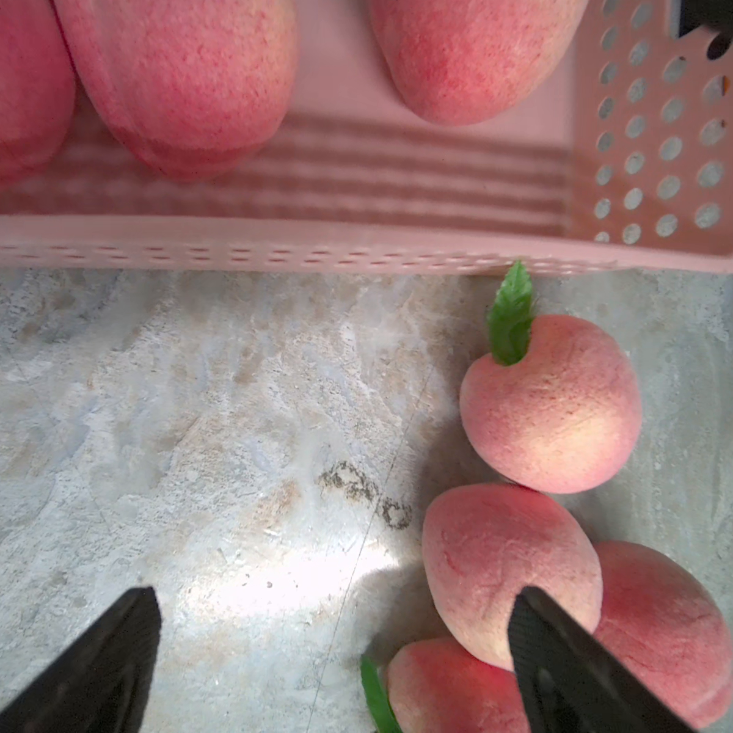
Counting only the direction the gripper points, the peach is ahead of the jaw tips by 2.1 in.
Measured against the claw, the peach lies right.
